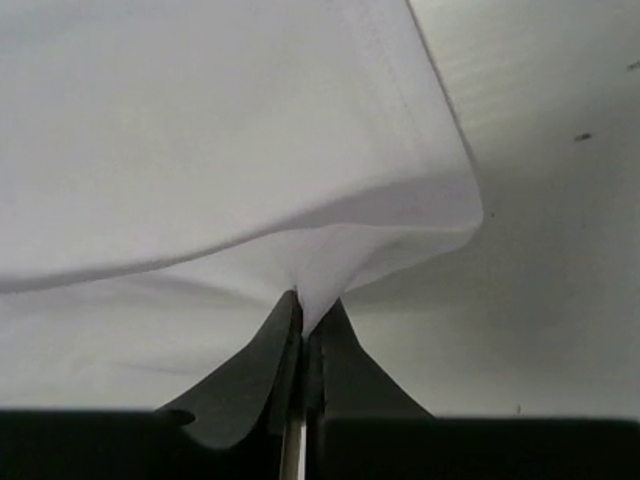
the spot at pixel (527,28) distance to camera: 15.9 centimeters
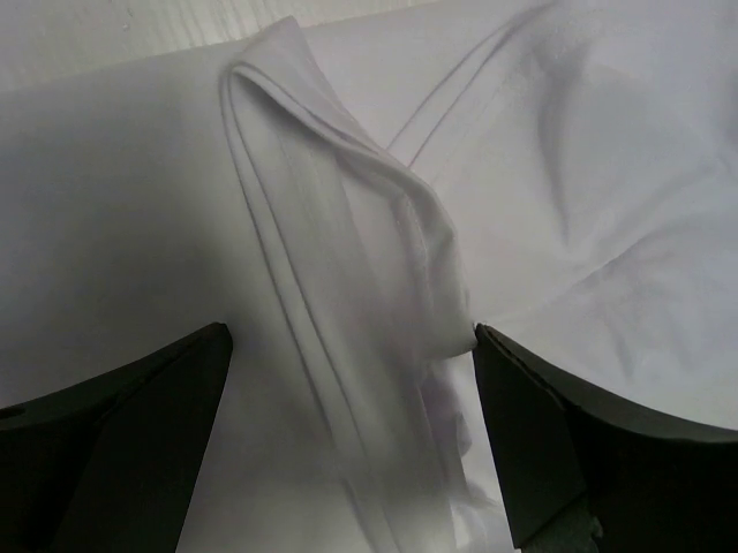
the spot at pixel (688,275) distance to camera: 22.7 centimeters
